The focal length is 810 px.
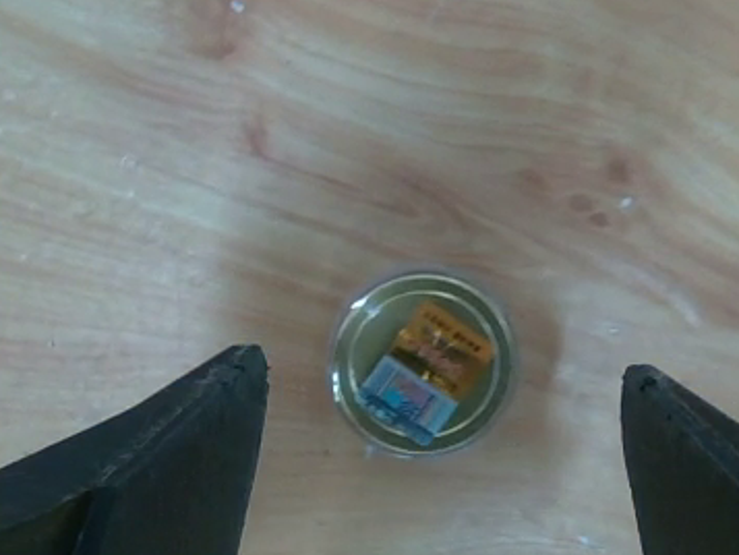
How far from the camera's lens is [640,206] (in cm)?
17.4

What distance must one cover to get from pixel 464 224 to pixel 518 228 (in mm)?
12

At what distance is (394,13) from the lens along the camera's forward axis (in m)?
0.170

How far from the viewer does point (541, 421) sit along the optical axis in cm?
17.9

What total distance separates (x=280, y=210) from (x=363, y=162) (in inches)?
0.79

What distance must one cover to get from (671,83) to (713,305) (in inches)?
1.98

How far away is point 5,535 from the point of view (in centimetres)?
6.9

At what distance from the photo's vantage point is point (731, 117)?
0.566ft

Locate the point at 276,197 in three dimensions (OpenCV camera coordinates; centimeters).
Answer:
(-1.9, -1.7, 17.3)

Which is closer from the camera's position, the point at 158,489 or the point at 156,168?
the point at 158,489

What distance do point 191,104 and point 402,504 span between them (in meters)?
0.097

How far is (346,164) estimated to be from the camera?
17.3 centimetres

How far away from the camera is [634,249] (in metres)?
0.175

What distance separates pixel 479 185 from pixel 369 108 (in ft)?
0.093

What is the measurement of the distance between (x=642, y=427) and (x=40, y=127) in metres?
0.132

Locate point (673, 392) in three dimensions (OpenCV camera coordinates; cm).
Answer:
(4.8, 1.8, 12.3)

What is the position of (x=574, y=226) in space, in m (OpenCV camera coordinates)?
(0.045, -0.011, 0.174)

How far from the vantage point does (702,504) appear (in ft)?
0.336

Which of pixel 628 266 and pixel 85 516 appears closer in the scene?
pixel 85 516

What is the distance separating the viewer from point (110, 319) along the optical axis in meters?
0.175
